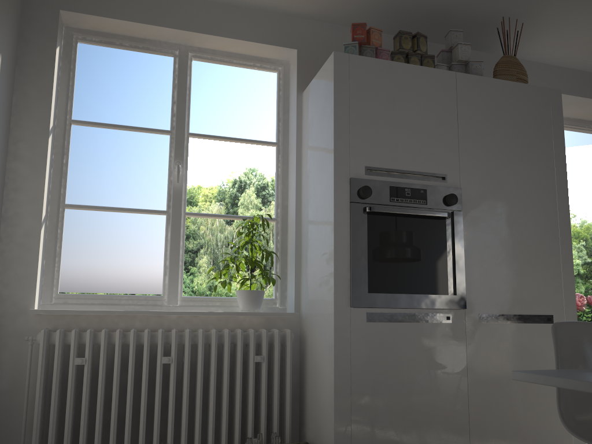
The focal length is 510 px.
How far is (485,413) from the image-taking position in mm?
2473

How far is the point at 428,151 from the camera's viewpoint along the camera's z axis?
8.47 feet

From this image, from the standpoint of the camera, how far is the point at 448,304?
2.48 m

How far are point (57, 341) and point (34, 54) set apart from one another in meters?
1.44

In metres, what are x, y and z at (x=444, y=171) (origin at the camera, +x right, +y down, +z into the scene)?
(0.75, -0.35, 2.59)

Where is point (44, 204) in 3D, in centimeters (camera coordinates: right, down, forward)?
(-124, -19, 252)

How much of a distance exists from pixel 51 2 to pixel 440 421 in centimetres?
285

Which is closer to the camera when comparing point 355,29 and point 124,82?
point 355,29

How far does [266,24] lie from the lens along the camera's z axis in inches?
117

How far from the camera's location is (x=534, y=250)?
106 inches

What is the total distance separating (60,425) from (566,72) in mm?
3834

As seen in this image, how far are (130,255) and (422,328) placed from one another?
157cm

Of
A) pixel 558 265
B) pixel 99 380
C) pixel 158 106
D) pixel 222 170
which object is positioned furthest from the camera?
pixel 222 170

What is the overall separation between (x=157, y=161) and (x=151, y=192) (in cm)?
19

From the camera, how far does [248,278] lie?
2.67 m

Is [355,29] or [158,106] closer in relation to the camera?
[355,29]

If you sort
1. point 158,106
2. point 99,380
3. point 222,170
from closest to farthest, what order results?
1. point 99,380
2. point 158,106
3. point 222,170

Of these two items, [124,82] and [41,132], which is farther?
[124,82]

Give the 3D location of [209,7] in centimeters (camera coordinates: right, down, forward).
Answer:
(-49, -133, 289)

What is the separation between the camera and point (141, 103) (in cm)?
290

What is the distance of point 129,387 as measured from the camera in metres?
2.36

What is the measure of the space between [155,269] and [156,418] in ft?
2.62

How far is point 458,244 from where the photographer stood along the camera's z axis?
8.34ft
